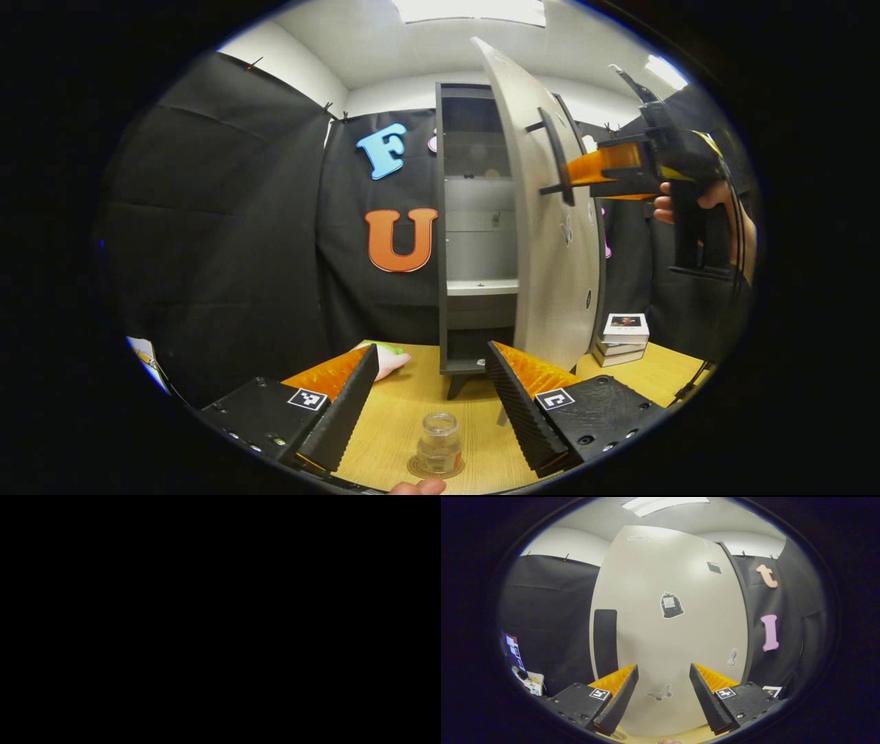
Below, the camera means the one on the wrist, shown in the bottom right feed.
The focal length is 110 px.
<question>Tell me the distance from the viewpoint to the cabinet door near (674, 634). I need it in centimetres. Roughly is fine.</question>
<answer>19</answer>
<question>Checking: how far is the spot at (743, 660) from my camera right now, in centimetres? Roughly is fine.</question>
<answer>22</answer>
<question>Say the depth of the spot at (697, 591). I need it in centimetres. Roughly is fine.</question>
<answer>22</answer>
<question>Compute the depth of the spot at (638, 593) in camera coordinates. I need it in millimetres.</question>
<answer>191</answer>
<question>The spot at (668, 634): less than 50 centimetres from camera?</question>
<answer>yes</answer>
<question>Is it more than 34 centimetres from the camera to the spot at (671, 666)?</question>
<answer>no</answer>
